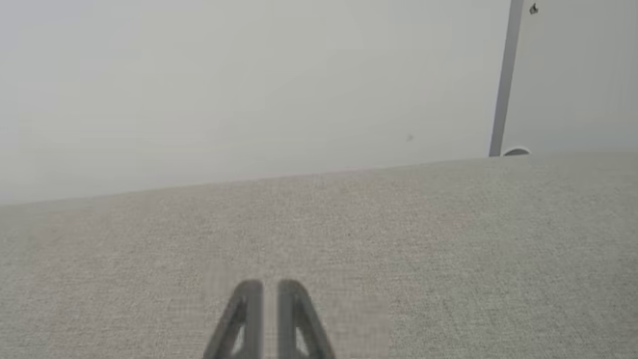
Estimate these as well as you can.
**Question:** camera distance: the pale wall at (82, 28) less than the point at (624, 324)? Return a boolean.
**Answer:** false

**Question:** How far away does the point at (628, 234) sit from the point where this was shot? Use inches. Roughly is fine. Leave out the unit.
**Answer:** 13

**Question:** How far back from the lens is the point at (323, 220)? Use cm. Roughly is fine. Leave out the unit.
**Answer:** 36

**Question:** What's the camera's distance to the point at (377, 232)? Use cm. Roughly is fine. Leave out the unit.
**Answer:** 34

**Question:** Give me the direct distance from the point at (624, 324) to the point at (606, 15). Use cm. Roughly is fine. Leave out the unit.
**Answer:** 44

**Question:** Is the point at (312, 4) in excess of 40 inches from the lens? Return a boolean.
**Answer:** false

